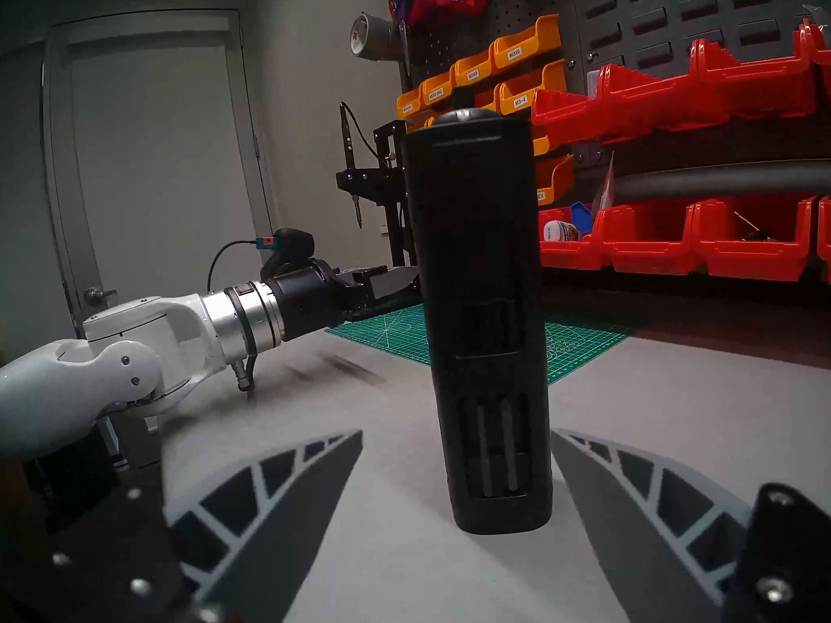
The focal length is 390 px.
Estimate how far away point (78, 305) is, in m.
1.626
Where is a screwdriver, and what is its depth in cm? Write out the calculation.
Location: (478, 267)
Opposite edges: (426, 330), (542, 315)
Size in the image = √((542 - 426)² + (330 - 315)²) = 117 px
True size ≈ 5.2 cm
Depth = focal length · true size / size in the image = 390 · 5.2 / 117 = 17.3 cm
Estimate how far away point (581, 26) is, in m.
0.546
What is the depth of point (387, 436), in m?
0.310
